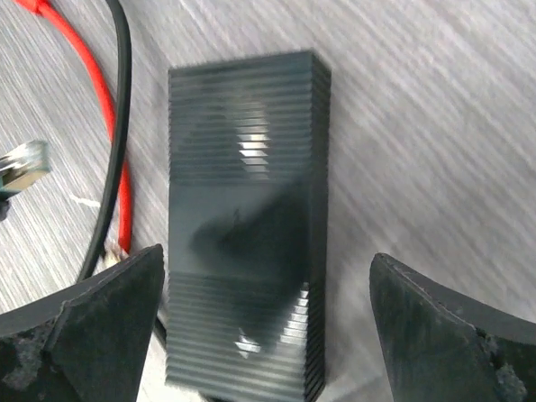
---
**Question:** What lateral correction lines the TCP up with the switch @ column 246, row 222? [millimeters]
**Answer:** 6 millimetres to the left

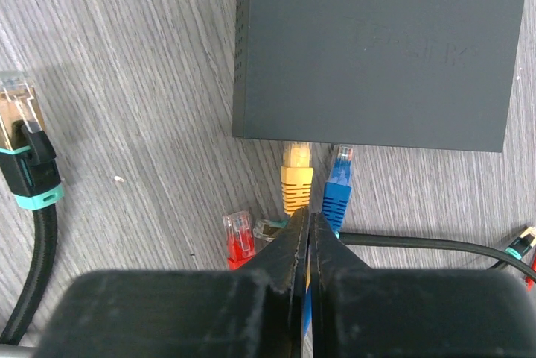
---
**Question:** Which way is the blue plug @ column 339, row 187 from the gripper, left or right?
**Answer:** right

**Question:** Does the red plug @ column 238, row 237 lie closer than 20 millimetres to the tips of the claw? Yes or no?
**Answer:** no

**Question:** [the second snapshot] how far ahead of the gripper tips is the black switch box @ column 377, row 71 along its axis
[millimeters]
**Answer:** 51 millimetres

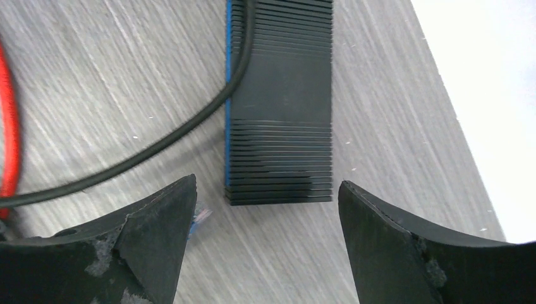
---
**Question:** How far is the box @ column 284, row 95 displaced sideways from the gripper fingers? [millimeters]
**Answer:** 12 millimetres to the right

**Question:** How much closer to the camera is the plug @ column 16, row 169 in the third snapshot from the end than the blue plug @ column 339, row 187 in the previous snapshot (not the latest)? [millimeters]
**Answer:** 33 millimetres

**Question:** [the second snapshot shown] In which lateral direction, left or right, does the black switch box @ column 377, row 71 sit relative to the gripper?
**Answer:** right

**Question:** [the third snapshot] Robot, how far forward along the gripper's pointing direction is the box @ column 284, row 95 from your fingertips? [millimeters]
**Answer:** 51 millimetres

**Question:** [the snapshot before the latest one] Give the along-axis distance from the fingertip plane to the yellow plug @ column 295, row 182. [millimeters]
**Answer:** 11 millimetres

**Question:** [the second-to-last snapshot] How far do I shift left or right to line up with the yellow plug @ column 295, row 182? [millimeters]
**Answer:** 6 millimetres to the left

